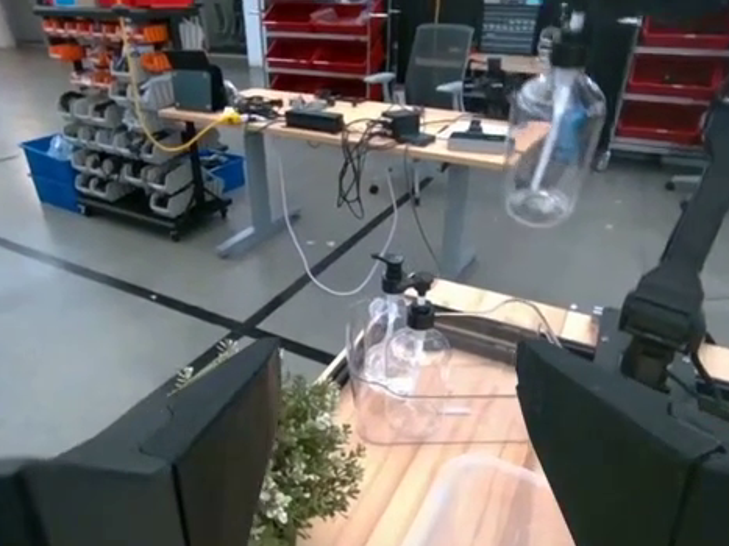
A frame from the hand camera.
the surface at <286, 325> camera distance (cm): 230
the surface at <152, 55> camera range (cm): 258
spatial distance the surface at <531, 269> to the surface at <178, 21> (cm): 231
further back: the surface at <69, 14> or the surface at <631, 312>: surface at <69, 14>
the surface at <178, 21> z distance from camera (cm): 265
depth at the surface at <531, 269> (cm): 278
